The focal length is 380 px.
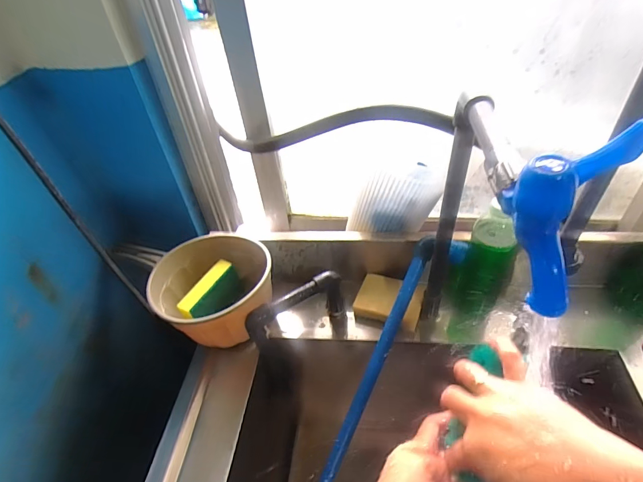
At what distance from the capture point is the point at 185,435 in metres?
0.501

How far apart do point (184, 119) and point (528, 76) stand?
19.75 inches

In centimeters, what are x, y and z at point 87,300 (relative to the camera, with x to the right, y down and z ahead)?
(-36.1, 9.2, 60.1)

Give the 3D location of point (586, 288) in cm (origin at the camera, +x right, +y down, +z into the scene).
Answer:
(44.1, 8.0, 61.1)

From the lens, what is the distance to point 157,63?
0.500 m

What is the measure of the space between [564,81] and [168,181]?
0.601 m

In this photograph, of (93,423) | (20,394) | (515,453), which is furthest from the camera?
(93,423)

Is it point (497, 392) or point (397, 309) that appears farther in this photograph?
point (397, 309)

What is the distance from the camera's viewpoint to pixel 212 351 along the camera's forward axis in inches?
22.84

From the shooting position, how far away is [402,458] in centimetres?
32.3

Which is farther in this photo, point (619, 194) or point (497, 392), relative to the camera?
point (619, 194)

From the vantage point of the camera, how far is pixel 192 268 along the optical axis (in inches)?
24.96

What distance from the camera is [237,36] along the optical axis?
21.06 inches

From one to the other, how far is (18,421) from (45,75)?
1.443 feet

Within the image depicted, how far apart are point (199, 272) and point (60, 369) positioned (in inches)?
9.15

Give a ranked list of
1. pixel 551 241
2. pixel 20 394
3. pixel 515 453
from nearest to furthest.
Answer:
1. pixel 551 241
2. pixel 515 453
3. pixel 20 394

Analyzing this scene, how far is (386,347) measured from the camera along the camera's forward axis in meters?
0.559

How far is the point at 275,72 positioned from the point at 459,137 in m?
0.329

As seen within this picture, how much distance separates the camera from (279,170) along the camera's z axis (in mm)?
696

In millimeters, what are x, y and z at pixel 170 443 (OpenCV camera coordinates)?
(-192, 260, 492)

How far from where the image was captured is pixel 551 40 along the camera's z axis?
1.626 ft

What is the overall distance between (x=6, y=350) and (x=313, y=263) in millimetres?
423
